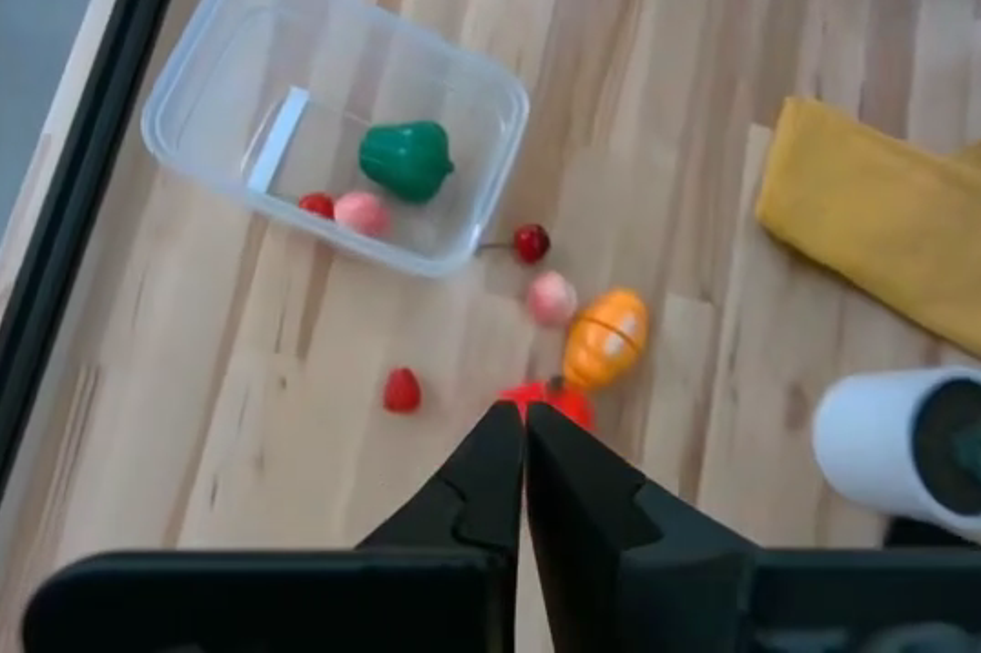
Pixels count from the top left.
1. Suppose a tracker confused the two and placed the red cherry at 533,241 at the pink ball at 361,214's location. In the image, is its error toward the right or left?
Left
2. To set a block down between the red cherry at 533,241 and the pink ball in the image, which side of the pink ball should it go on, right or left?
Right
